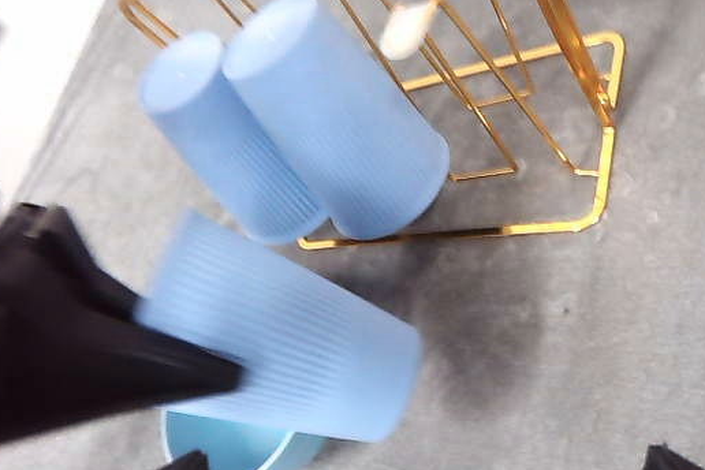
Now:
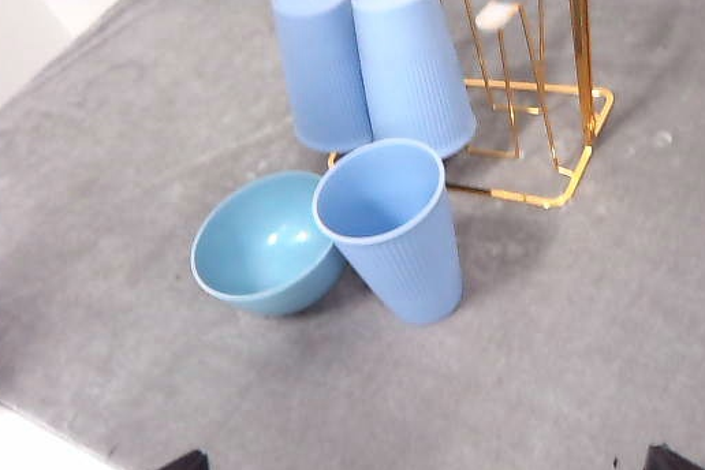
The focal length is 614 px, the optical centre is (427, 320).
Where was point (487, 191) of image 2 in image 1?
[492, 230]
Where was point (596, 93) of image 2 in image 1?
[597, 42]
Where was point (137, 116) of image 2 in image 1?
[100, 236]
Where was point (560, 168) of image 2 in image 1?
[578, 171]
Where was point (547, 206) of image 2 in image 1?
[576, 231]
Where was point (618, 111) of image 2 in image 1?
[634, 60]
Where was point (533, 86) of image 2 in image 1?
[511, 59]
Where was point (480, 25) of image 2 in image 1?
[388, 53]
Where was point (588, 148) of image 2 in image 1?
[607, 130]
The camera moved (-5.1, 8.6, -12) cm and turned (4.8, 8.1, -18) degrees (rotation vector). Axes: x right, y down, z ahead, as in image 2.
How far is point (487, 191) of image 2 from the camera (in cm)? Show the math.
In image 1: (492, 230)
Lens distortion: small
Without the rotation = (492, 230) rotated by (-4.8, -8.1, 18) degrees = (422, 292)
Shift in y = 292 − 191 = 101 px
Pixels from centre = 292 − 320 = -28 px
Depth = (focal length × move down − pixels from centre × move ahead) / shift = (614 × 8.6 − (-28) × (-12)) / 101 = (5280.4 − 336) / 101 = 4944.4 / 101 = 49.0 cm
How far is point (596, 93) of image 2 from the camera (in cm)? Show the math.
In image 1: (597, 42)
Lens distortion: small
Without the rotation = (597, 42) rotated by (-4.8, -8.1, 18) degrees = (568, 158)
Shift in y = 158 − 93 = 65 px
Pixels from centre = 158 − 320 = -162 px
Depth = (focal length × move down − pixels from centre × move ahead) / shift = (614 × 8.6 − (-162) × (-12)) / 65 = (5280.4 − 1944) / 65 = 3336.4 / 65 = 51.3 cm
